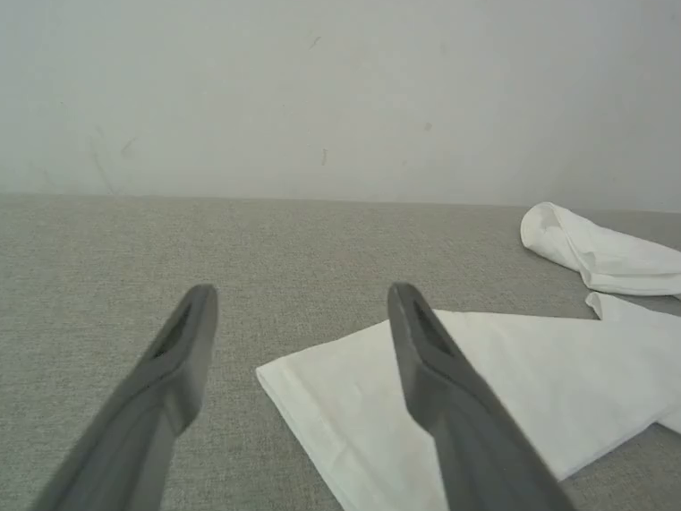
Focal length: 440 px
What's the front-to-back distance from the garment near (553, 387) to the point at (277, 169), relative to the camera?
297 millimetres
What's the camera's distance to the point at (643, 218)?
535 millimetres
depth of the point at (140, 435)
69 millimetres
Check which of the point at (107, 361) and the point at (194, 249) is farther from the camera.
the point at (194, 249)
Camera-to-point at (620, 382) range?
255 millimetres
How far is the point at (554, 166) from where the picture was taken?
634 millimetres
